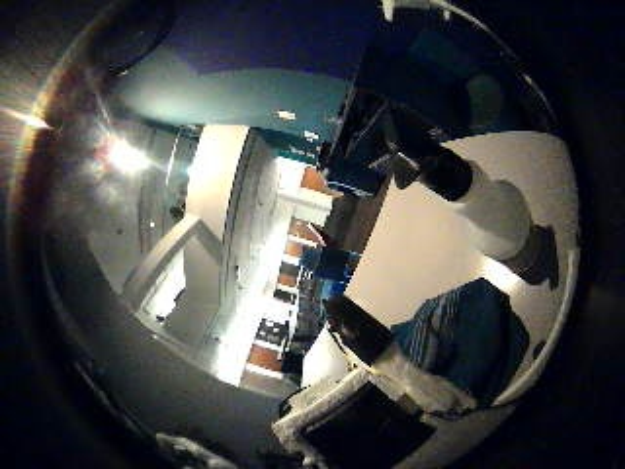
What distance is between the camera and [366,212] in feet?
9.964

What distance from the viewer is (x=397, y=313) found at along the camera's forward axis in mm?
347

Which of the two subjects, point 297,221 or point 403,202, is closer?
point 403,202

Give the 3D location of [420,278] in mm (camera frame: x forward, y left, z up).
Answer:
(309, -279, -119)

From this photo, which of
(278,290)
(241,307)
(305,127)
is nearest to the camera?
(305,127)

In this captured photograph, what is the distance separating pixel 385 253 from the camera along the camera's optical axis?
0.526 meters

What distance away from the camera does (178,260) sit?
3425mm

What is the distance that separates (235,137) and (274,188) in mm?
2786

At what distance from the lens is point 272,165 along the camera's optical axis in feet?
16.683

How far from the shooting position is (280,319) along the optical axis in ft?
19.371

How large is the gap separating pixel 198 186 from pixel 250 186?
5.046 ft

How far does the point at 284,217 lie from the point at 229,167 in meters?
3.422

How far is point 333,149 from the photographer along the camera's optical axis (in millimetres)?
1925

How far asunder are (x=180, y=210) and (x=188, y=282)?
91.58 inches

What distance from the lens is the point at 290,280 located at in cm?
662.6

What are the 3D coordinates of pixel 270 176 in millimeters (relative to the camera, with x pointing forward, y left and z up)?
(5189, 1482, 2029)

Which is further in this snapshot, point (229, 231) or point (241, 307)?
point (241, 307)

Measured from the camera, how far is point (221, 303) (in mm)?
3880

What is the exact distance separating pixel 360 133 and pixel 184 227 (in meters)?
4.270

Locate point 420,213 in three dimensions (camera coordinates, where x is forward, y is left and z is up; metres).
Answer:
(0.374, -0.328, 0.052)

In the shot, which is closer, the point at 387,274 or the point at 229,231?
the point at 387,274

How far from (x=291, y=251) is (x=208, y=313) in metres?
4.116

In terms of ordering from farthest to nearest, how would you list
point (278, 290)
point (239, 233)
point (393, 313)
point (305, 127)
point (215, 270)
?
1. point (278, 290)
2. point (239, 233)
3. point (215, 270)
4. point (305, 127)
5. point (393, 313)
